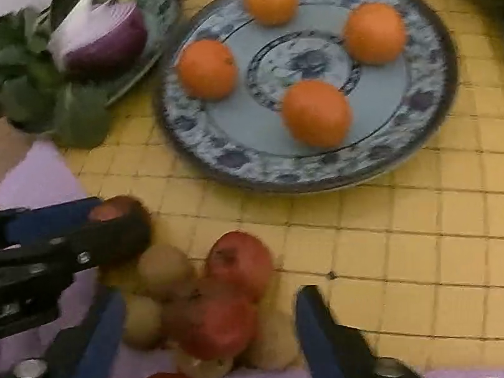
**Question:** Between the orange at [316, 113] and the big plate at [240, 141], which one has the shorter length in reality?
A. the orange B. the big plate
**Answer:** A

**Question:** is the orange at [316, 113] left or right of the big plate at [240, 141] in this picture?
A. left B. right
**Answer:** B

